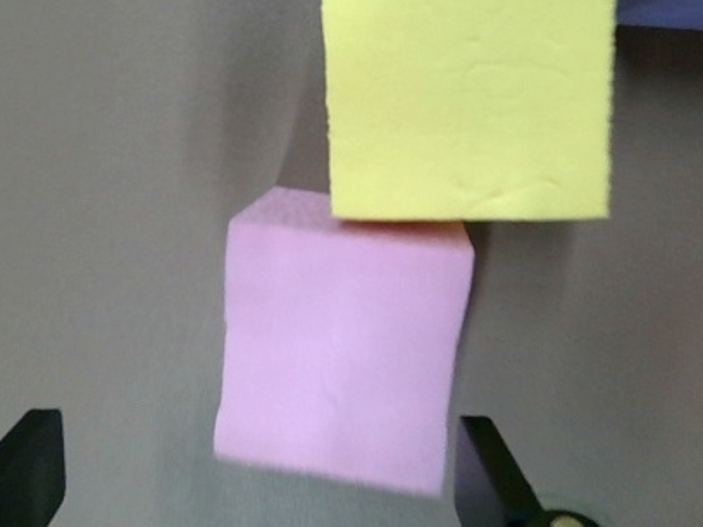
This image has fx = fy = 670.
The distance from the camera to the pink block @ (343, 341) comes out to 159 mm.
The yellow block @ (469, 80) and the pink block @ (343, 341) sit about 67 mm from each other.
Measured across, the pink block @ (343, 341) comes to 55 mm.
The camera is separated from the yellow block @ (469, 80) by 145 mm.
